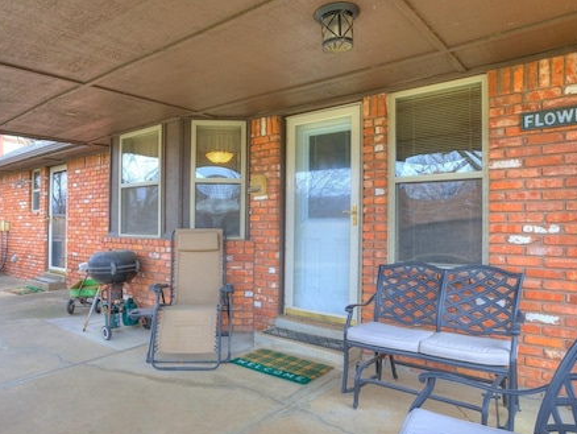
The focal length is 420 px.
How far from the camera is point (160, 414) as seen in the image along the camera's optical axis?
2.58 metres

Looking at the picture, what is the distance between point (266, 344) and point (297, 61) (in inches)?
101

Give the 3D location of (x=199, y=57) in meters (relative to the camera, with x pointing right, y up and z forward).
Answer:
(-0.65, 1.15, 3.00)

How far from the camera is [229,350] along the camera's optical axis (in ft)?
12.2

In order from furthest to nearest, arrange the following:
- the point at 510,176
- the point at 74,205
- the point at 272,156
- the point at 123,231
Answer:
1. the point at 74,205
2. the point at 123,231
3. the point at 272,156
4. the point at 510,176

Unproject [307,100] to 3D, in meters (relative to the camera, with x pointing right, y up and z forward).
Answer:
(0.17, 1.11, 4.08)

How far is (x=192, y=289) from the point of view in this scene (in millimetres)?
4122

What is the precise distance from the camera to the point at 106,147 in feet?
20.3

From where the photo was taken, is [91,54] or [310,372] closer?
[91,54]

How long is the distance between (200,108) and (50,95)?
1.43 metres

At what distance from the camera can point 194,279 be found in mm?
4146

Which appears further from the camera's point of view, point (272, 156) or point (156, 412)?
point (272, 156)

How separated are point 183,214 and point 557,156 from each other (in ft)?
11.3

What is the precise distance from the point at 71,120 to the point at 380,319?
3.95 metres

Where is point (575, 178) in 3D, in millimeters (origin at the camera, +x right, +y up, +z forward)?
(1869, 244, 2962)

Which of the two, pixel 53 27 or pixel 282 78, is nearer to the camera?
pixel 53 27

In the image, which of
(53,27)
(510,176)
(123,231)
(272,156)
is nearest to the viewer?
(53,27)

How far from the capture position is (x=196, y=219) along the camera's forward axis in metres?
4.70

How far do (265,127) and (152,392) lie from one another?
284 centimetres

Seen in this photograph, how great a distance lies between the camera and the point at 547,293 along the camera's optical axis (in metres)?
3.03

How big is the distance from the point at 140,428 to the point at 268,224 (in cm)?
243

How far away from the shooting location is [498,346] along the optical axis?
264 centimetres

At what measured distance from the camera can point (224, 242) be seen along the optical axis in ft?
14.9
